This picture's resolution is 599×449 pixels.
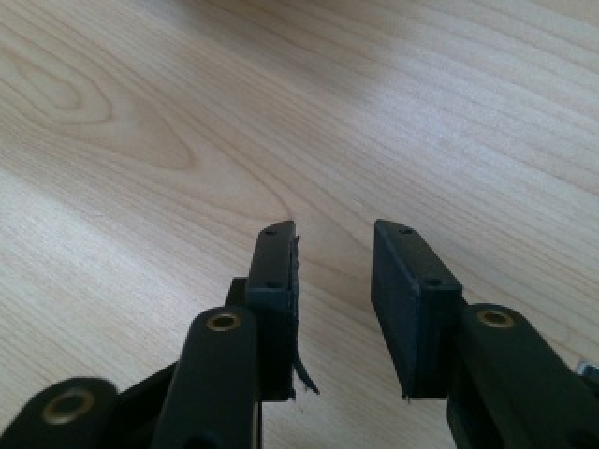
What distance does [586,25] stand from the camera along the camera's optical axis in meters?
0.14

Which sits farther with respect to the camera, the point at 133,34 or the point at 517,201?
the point at 133,34

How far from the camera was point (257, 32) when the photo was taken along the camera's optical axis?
0.15 meters

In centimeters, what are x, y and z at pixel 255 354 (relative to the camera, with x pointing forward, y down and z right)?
(6.3, 2.0, -0.7)

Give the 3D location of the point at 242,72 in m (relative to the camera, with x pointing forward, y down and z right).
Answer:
(0.146, -0.055, -0.020)

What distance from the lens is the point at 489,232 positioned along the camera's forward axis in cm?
13.1

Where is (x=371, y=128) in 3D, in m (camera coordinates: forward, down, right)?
(0.139, -0.033, 0.025)

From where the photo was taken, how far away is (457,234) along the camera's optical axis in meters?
0.13

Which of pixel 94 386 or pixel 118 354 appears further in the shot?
pixel 118 354

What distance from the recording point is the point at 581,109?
0.13 m

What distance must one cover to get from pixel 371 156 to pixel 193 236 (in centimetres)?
6.6

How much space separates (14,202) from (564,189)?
19.0 cm

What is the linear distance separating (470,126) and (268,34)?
0.08 meters

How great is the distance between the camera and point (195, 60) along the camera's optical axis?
14.8 centimetres

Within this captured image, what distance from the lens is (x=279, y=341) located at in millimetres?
75

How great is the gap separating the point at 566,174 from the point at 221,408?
0.428 ft

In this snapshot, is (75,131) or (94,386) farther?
(75,131)

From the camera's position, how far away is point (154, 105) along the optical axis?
147mm

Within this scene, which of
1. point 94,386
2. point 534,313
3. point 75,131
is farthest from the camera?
point 75,131

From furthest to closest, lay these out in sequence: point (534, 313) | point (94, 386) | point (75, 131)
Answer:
point (75, 131)
point (534, 313)
point (94, 386)

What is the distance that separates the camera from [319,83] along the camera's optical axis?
0.14 meters

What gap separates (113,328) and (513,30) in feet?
0.56

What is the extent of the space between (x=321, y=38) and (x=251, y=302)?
10.9cm
